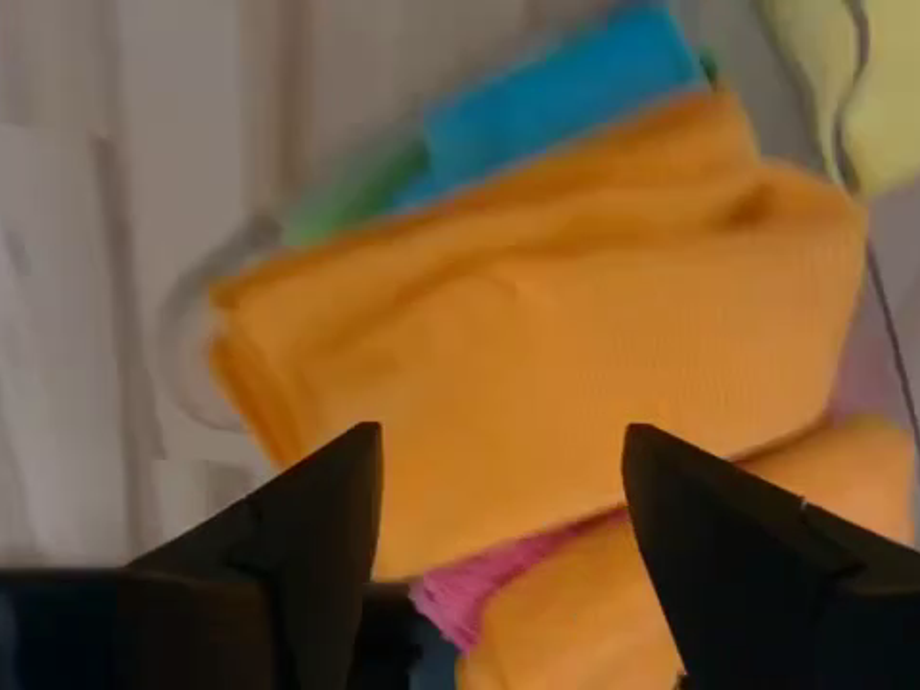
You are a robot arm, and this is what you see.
The orange towel seen at 618,290 lies roughly 0.090 m from the fingertips.
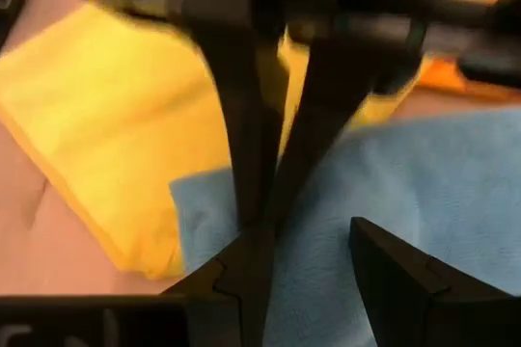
The blue towel seen at 475,182 lies roughly 0.089 m from the fingertips.
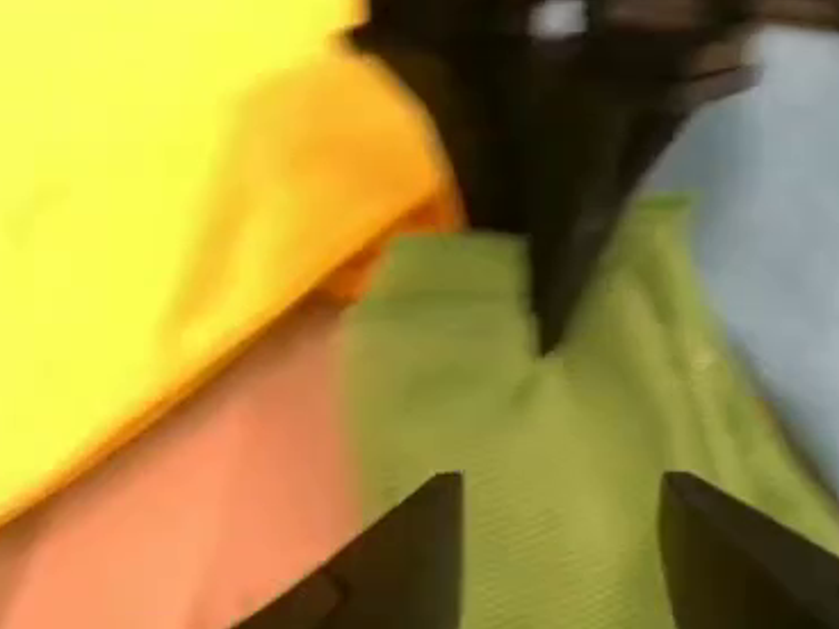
The green towel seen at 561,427 lies roughly 0.088 m from the fingertips.
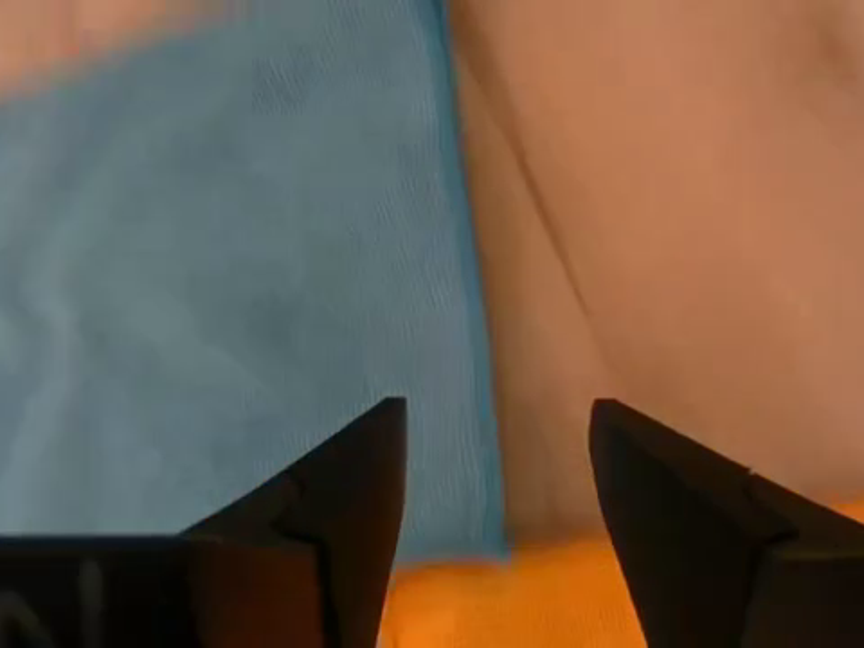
The soft blue microfiber towel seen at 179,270 lies roughly 0.149 m from the fingertips.
